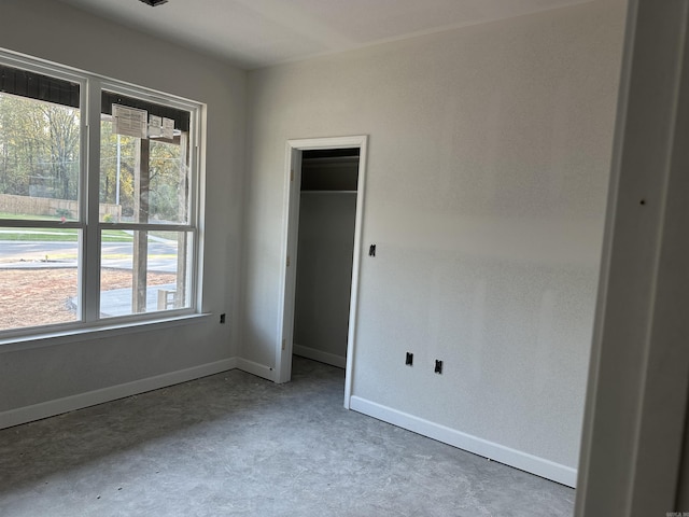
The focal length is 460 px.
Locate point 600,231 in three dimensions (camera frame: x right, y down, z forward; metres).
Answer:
(1.49, -0.16, 2.67)

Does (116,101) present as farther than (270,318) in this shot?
No

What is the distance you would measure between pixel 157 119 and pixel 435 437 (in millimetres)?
3382

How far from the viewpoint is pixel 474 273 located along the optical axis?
312 cm

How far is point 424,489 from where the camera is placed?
2.68m

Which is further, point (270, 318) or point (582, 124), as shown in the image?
point (270, 318)

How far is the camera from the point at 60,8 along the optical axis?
3.07 m

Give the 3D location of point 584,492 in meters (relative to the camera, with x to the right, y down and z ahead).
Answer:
(0.23, 0.22, 0.44)

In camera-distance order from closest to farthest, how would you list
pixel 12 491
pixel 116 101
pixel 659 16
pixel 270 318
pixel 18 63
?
pixel 659 16, pixel 12 491, pixel 18 63, pixel 116 101, pixel 270 318

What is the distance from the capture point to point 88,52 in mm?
3254

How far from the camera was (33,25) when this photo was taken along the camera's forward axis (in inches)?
117

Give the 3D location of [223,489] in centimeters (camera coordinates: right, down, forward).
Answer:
(-68, 129, 255)

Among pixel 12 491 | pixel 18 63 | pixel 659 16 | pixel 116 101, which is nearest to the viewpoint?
pixel 659 16

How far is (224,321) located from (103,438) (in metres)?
1.61

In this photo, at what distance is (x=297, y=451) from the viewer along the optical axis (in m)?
3.02

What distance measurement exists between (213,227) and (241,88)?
1357mm

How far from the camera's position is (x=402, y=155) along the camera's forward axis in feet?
11.2

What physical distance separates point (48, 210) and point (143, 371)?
1.48 meters

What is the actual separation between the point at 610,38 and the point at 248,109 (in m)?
3.04

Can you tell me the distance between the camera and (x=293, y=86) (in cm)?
404

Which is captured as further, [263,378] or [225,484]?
[263,378]

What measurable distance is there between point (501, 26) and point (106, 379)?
3.83 meters

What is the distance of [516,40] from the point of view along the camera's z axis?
288 cm
